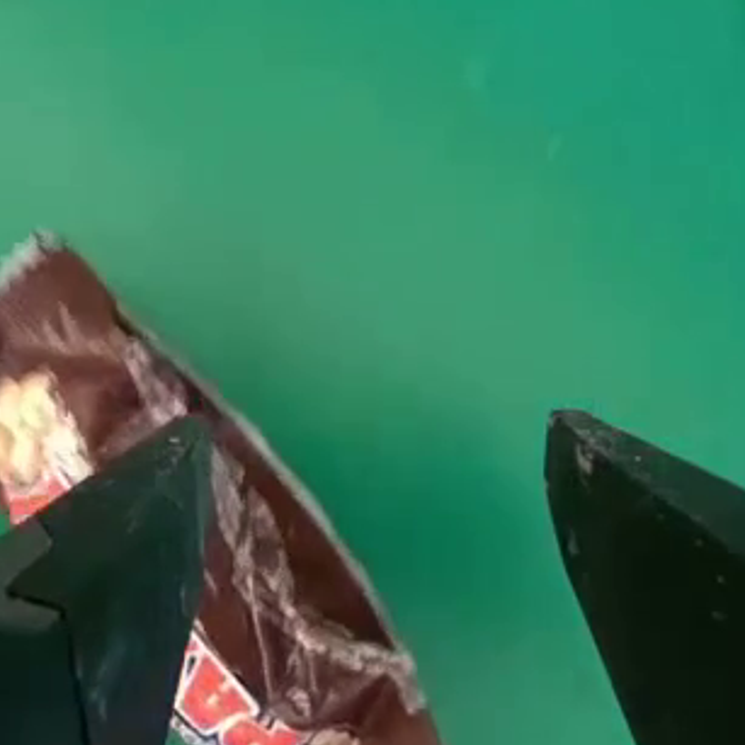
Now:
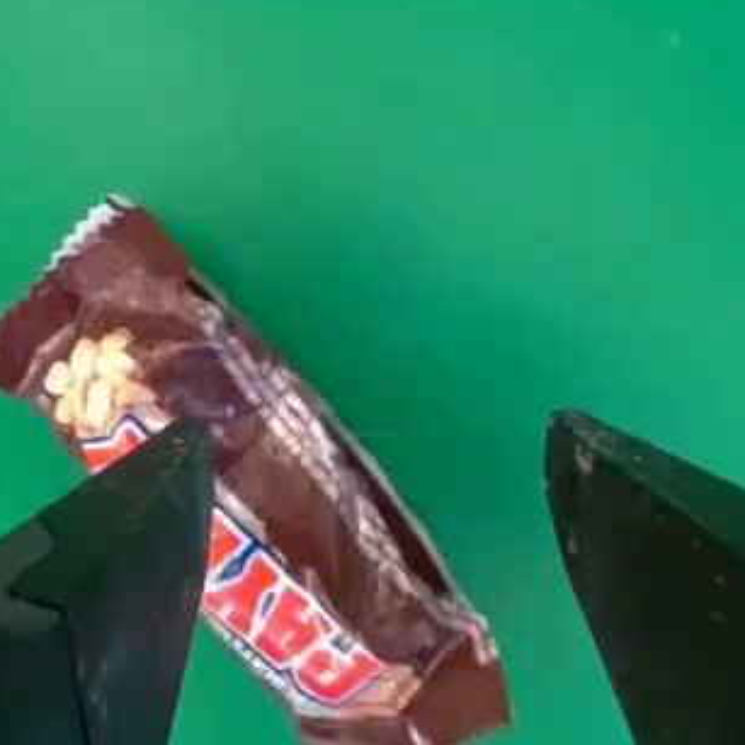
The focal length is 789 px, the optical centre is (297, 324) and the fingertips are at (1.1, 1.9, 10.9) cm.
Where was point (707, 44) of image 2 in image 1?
[584, 148]
